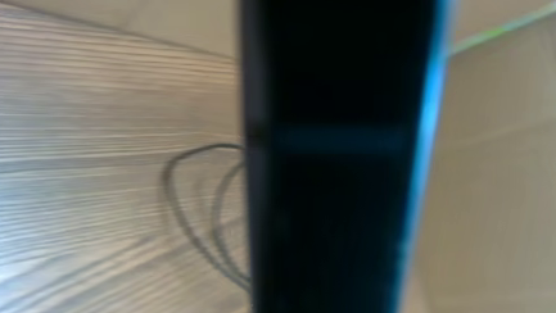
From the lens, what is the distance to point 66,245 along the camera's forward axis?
0.39 metres

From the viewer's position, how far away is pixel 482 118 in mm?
965

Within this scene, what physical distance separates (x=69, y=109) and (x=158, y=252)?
7.00 inches

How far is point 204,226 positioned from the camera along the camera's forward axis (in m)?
0.54

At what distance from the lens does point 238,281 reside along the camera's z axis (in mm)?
551

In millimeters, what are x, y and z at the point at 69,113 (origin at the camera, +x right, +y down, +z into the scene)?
(-215, -44, 441)

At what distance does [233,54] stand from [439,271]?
2.433 feet

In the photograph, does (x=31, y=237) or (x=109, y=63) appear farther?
(x=109, y=63)

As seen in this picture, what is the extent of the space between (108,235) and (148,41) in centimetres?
26.7

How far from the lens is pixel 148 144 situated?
1.663 feet

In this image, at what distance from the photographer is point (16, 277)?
1.156 feet

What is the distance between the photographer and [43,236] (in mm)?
380

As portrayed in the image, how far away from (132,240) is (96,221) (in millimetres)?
44

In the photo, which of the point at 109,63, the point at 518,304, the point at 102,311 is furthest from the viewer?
the point at 518,304

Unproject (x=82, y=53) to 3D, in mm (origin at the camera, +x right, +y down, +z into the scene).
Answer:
(-217, -115, 478)

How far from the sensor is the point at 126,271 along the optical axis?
43.1 cm

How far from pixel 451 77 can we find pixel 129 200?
831mm

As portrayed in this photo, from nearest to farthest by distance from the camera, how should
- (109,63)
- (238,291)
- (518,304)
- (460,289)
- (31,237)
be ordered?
1. (31,237)
2. (109,63)
3. (238,291)
4. (518,304)
5. (460,289)

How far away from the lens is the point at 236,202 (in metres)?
0.60

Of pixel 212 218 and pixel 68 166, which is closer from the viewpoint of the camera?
pixel 68 166

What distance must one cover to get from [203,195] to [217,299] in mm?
134

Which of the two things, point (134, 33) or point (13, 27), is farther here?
point (134, 33)

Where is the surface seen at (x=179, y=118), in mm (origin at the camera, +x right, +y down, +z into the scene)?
(-130, -49, 560)
